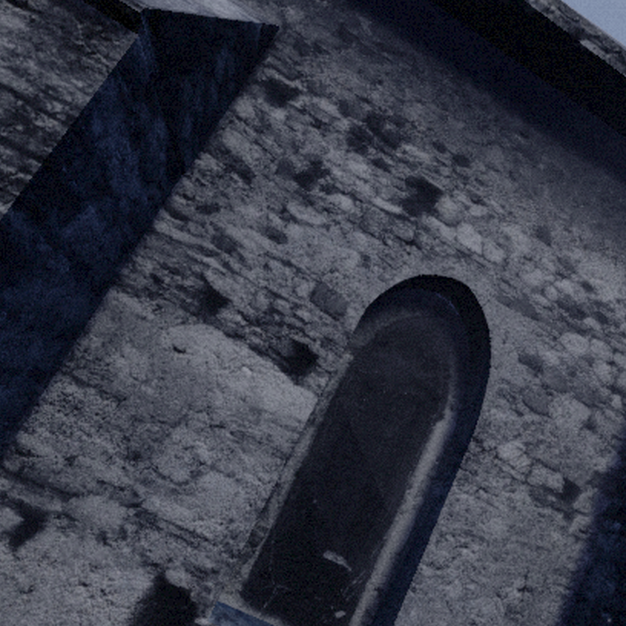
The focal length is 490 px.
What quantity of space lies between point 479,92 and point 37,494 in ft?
13.1

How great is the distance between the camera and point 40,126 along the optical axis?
2.12m

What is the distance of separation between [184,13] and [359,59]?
5.33ft

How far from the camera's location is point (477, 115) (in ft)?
12.4

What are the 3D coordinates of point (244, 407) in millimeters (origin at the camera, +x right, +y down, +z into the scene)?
(-409, 602, 3098)

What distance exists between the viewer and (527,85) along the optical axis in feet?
12.8

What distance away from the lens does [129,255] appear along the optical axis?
10.6 ft

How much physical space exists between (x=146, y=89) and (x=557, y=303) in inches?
115

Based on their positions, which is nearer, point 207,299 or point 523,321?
point 207,299

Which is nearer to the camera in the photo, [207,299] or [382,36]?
[207,299]

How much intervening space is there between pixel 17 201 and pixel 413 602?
2.96m

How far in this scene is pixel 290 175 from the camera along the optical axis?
3.49m

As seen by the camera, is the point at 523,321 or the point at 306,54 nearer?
the point at 523,321

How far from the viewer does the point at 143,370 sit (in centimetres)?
309

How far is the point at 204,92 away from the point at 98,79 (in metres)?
0.98

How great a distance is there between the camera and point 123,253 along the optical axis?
3139 mm

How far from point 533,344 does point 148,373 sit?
261 centimetres

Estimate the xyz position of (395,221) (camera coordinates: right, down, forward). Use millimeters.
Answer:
(596, -624, 3502)

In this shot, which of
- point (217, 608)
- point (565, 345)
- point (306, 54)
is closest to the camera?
point (217, 608)

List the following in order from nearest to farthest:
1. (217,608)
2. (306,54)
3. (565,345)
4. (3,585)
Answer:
(3,585) → (217,608) → (565,345) → (306,54)

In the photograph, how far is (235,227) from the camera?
3362 mm

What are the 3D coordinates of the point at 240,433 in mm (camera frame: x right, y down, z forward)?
(-435, 758, 3059)

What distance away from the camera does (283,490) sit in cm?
337
